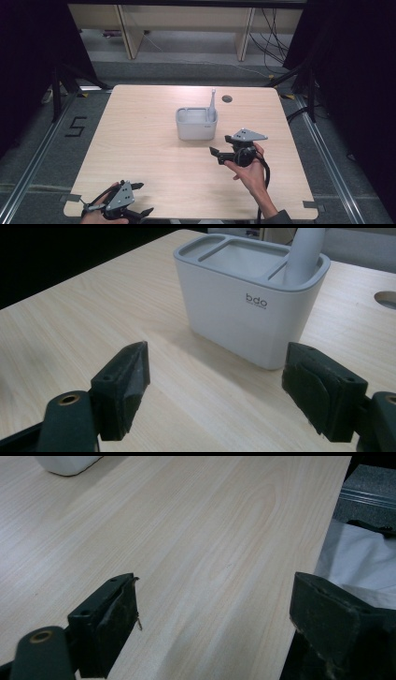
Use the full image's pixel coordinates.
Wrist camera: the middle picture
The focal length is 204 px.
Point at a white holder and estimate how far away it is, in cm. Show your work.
Pixel: (243, 317)
Endpoints: (176, 262), (308, 317)
Apparent span = √((308 - 176)² + (317 - 262)²) = 143 px
Physical span ≈ 14.4 cm
Depth = focal length · physical span / apparent span = 204 · 14.4 / 143 = 20.5 cm
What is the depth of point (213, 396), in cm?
22.5
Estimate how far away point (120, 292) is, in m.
0.40
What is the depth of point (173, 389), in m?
0.23
